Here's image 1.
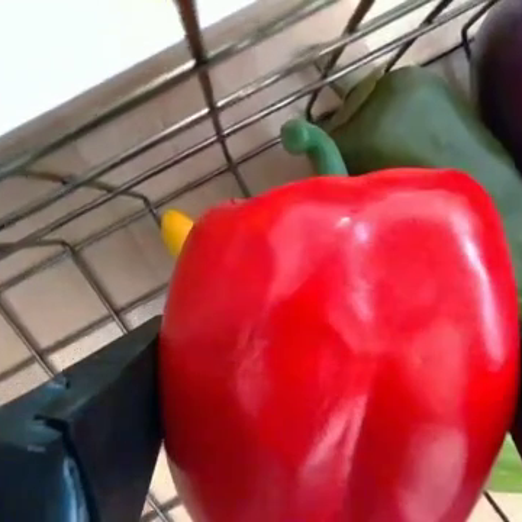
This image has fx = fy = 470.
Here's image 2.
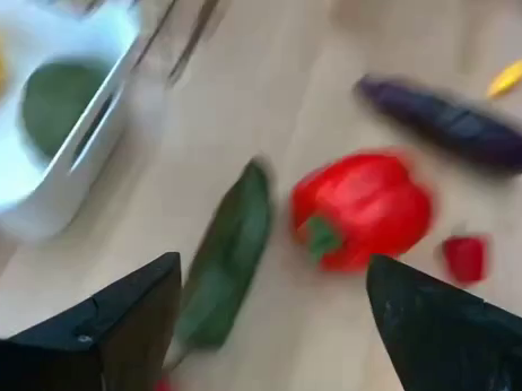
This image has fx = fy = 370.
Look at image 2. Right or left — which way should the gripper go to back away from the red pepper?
left
